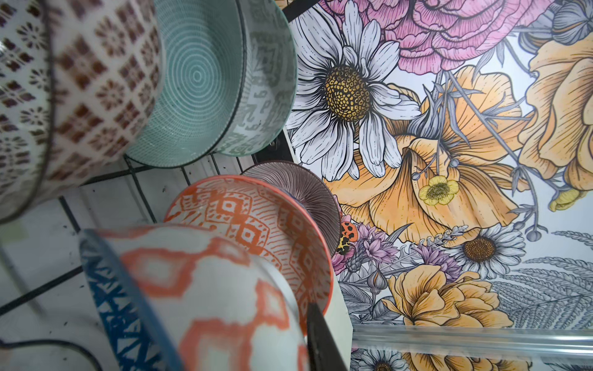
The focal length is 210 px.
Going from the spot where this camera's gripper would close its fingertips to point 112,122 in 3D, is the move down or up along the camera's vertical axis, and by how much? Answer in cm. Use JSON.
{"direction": "up", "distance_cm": 7.0}

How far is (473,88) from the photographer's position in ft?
1.123

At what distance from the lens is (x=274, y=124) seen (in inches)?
6.64

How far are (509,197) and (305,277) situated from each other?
45.0 centimetres

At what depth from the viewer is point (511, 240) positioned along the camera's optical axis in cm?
39.7

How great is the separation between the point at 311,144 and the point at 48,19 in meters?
0.440

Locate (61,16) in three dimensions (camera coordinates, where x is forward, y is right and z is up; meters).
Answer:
(0.040, -0.044, 0.033)

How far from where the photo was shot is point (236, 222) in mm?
174

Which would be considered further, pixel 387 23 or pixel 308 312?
pixel 387 23

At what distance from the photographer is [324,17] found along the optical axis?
0.375 meters

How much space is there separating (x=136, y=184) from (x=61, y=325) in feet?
0.268

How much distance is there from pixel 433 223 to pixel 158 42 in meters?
0.509

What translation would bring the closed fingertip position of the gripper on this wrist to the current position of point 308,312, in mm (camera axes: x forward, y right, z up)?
(-14, 8, 9)

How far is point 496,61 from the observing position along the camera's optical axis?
1.062ft

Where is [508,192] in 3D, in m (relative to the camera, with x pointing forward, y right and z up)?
(0.374, 0.393, 0.008)

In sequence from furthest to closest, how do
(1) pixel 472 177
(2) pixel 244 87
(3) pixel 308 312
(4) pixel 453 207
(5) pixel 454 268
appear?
(5) pixel 454 268 > (4) pixel 453 207 > (1) pixel 472 177 > (2) pixel 244 87 > (3) pixel 308 312

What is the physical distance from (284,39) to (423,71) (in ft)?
1.063

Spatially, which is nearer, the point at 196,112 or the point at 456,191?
the point at 196,112

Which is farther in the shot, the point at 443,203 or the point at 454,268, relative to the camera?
the point at 454,268

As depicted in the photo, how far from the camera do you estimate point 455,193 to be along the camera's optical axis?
40.1 centimetres

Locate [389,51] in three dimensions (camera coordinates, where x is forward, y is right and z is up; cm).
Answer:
(36.1, 17.3, 23.6)

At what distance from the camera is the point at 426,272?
47.3cm

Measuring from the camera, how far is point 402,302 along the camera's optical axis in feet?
1.707

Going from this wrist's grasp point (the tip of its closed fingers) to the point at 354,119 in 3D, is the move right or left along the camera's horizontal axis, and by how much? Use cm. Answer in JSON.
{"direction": "right", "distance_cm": 12.9}

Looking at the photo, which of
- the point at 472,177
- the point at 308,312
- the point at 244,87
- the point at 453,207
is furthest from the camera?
the point at 453,207

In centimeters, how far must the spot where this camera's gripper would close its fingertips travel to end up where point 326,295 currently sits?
3.8

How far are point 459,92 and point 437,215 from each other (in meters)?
0.215
